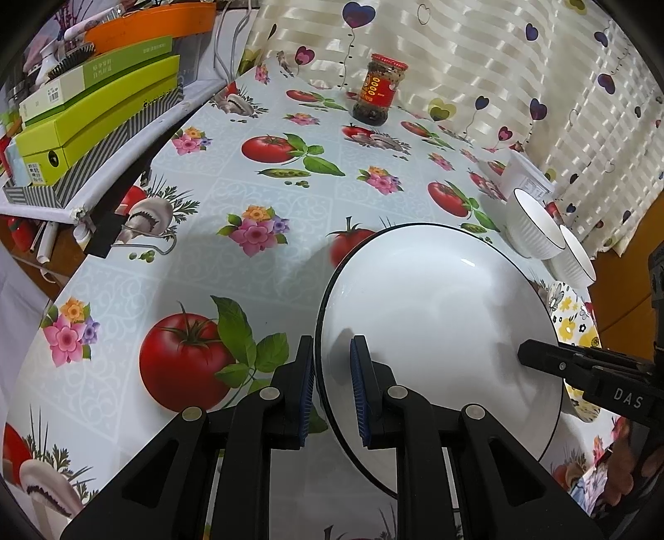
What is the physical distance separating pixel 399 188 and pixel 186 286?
0.839 ft

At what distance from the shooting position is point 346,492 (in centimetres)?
11.6

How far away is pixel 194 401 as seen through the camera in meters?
0.127

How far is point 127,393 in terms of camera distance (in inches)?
4.43

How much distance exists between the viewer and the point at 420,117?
1.700 ft

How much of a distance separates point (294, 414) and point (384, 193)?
260 millimetres

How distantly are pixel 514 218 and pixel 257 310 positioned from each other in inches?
13.05

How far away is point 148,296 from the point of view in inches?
5.96

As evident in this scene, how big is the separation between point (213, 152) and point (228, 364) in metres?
0.241

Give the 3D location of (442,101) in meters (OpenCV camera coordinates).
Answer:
(0.271, -0.427, 0.462)

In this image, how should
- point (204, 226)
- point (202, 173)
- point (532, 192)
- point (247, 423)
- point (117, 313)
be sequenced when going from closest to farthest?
point (247, 423), point (117, 313), point (204, 226), point (202, 173), point (532, 192)

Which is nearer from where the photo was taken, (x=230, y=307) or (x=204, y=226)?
(x=230, y=307)

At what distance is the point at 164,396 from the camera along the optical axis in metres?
0.121

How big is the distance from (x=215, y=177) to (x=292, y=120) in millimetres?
187

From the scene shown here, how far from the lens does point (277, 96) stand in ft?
1.256

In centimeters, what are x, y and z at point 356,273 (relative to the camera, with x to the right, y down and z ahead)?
(1.5, -0.3, 14.5)

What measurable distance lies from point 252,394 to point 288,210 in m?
0.181

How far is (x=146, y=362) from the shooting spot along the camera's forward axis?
128mm

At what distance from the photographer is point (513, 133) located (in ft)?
1.587

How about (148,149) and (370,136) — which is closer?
(148,149)

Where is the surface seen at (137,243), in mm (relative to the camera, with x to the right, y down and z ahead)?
(-163, -30, 170)

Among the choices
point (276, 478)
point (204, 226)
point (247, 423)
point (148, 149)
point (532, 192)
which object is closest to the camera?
point (247, 423)

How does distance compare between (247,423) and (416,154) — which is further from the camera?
(416,154)
